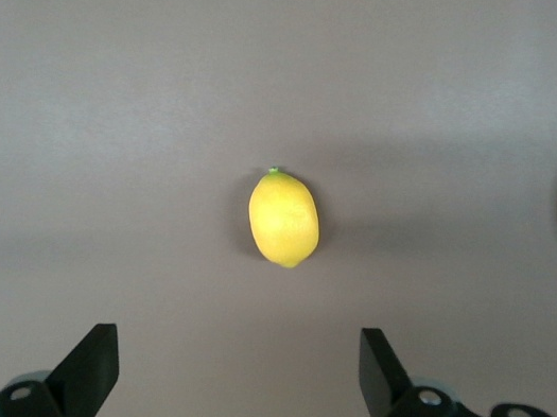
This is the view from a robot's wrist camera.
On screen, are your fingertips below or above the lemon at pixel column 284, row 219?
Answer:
below
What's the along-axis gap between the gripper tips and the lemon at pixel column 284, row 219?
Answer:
0.199 m
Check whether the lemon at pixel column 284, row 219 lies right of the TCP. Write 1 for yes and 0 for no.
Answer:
1
